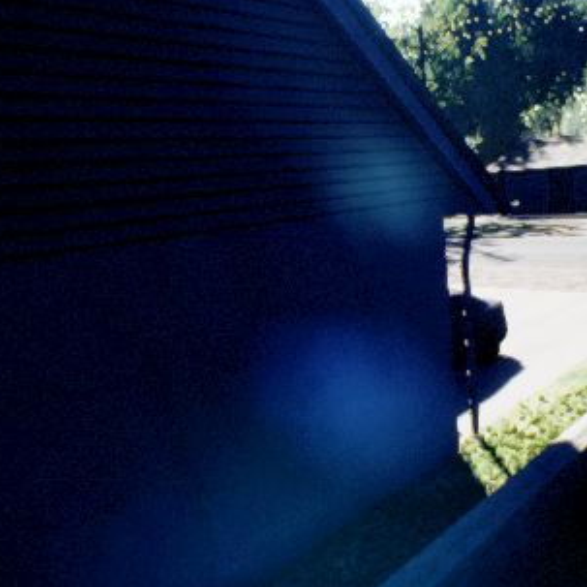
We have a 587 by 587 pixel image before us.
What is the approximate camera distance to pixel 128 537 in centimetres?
534

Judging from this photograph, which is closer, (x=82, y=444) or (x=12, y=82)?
(x=12, y=82)

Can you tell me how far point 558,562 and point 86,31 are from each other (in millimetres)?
6262

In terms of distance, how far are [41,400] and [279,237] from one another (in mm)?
2543

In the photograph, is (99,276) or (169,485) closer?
(99,276)

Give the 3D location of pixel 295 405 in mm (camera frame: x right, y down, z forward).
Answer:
(58, 1149, 6447)

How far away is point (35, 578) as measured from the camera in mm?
4879

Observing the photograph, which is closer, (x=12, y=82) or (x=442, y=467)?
(x=12, y=82)

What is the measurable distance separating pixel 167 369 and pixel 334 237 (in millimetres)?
2290

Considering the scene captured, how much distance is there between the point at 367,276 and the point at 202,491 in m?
2.87

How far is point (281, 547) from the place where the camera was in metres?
6.45

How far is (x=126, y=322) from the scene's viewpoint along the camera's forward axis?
5.20 metres

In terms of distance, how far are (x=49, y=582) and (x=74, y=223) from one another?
105 inches

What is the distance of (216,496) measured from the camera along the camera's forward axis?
19.3ft

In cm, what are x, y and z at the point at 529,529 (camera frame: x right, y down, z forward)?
(227, 226, 573)

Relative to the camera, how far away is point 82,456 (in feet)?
16.5

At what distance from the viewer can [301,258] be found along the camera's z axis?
6.38 m

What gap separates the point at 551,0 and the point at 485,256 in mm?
52150

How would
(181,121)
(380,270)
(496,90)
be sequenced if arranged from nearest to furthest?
(181,121), (380,270), (496,90)

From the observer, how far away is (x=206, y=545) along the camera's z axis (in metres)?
5.84

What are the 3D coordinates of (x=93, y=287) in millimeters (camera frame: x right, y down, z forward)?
(-1493, -51, 5012)

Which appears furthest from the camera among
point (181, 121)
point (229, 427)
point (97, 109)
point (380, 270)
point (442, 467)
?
point (442, 467)

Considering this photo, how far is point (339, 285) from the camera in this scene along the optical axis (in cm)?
677
